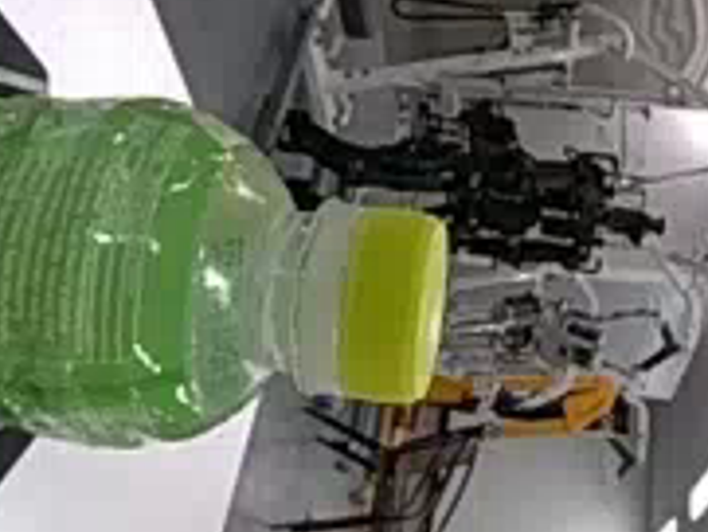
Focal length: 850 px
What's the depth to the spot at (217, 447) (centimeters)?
Roughly 52 centimeters.
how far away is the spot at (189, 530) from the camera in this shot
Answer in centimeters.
Roughly 48 centimeters.
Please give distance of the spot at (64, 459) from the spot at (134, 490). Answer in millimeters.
Roughly 76 millimeters.
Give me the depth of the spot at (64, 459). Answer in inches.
Roughly 13 inches.
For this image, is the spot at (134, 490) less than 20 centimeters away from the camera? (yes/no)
No.
